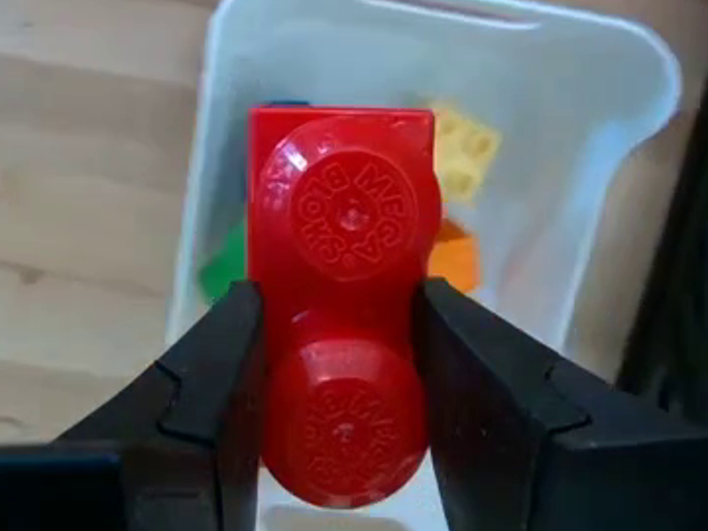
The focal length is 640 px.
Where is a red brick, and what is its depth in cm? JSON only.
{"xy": [341, 319], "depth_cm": 9.9}
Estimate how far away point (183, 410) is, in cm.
6.4
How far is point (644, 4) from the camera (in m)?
0.259
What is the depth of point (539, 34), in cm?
26.0
